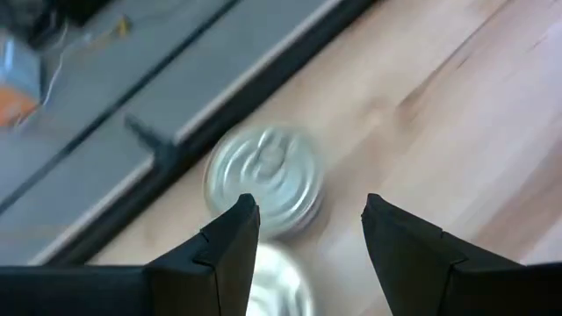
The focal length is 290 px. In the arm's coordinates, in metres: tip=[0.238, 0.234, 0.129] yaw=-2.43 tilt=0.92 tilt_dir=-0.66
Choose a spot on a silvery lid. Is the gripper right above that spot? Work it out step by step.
Silvery lid: at (262, 175)
Where the gripper would land: (337, 265)
Error right in the image ~ -0.041 m
Error up in the image ~ 0.053 m
Image right, in the arm's axes = (cos(yaw), sin(yaw)) = (cos(-2.43), sin(-2.43)) = (-0.757, -0.653)
Image up, in the arm's axes = (-sin(yaw), cos(yaw)) = (0.653, -0.757)
Move = error right * image right + error up * image up = -0.041 * (-0.757, -0.653) + 0.053 * (0.653, -0.757) = (0.066, -0.013) m
Goal = tip + move = (0.238, 0.234) + (0.066, -0.013) = (0.304, 0.221) m
Length of the move = sqrt(0.066**2 + (-0.013)**2) = 0.067 m
Lined up (within 0.02 m)? 0.067 >= 0.02, so no
